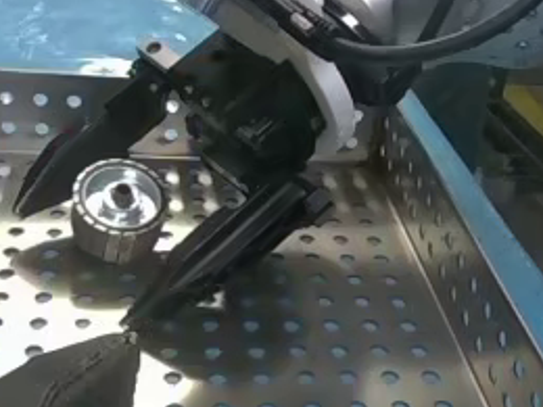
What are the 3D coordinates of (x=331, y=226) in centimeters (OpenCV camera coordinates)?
(2.6, 1.1, 35.6)

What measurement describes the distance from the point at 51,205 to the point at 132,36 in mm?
221

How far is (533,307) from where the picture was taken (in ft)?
1.002

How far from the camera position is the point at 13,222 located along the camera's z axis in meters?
0.334

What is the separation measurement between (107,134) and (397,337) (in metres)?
0.145

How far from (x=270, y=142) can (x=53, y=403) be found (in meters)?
0.227

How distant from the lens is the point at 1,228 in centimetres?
32.8

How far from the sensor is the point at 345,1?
0.327 m

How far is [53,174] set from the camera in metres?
0.335

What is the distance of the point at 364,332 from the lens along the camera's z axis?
29.0cm

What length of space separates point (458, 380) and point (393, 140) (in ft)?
0.478

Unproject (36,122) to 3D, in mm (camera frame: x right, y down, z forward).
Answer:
(-109, -37, 392)

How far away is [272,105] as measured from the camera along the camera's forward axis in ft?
0.992

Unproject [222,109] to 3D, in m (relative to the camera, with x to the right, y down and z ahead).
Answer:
(-0.018, -0.034, 0.308)

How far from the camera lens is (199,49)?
327mm

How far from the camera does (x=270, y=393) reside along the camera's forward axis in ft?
0.849

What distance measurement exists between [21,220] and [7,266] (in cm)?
3.2
